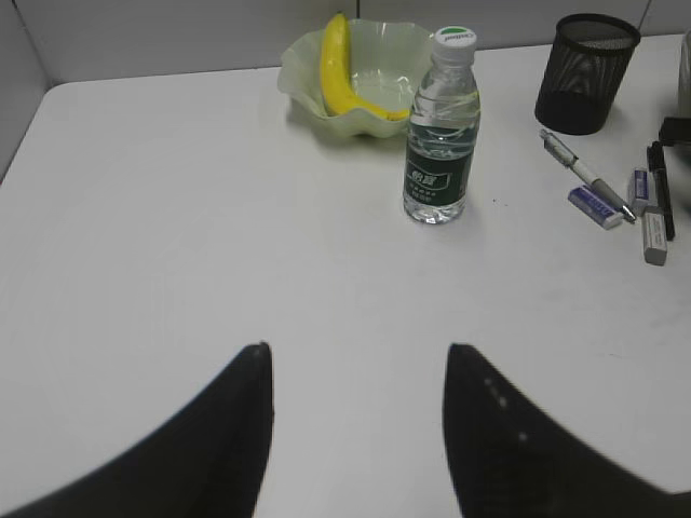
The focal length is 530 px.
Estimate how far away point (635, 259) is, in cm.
46.3
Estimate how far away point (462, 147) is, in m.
0.431
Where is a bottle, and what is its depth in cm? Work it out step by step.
Pixel: (442, 130)
Edges: (424, 222), (462, 27)
Size in pixels = sqrt((462 - 424)**2 + (222 - 27)**2) = 199 px
Actual size ~ 17.0 cm
Distance = focal length * actual size / size in pixels = 530 * 17.0 / 199 = 45.3 cm
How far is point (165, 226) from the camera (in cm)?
49.9
